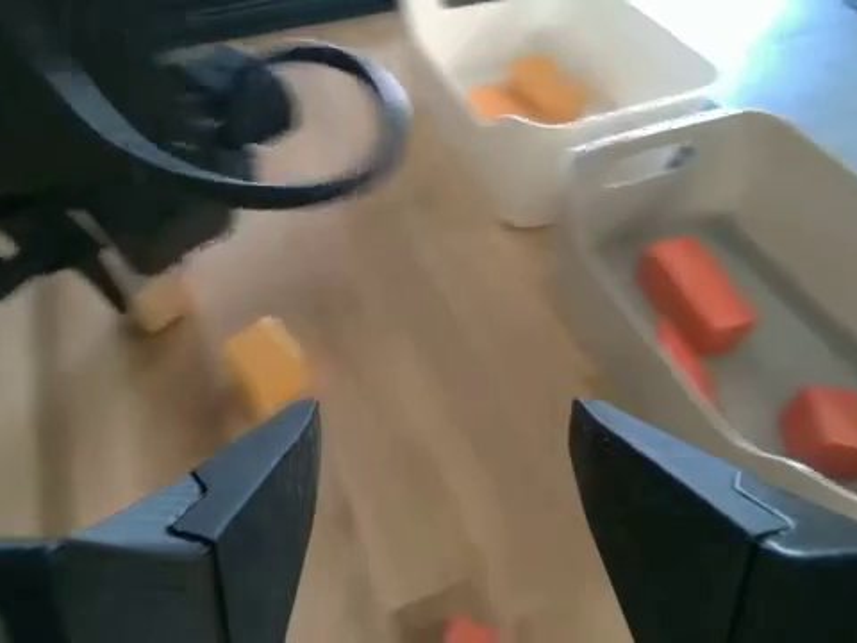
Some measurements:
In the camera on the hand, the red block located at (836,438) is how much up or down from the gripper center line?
Down: 79 millimetres.
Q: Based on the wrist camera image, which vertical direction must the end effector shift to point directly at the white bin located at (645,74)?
Up.
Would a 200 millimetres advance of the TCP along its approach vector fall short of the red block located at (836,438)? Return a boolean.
False
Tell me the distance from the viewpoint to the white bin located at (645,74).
Approximately 401 millimetres.
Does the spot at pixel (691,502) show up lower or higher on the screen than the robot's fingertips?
Lower.
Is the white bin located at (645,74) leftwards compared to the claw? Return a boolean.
False
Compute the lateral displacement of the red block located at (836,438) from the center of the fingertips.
Right: 180 millimetres.
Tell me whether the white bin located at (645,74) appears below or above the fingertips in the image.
Above.
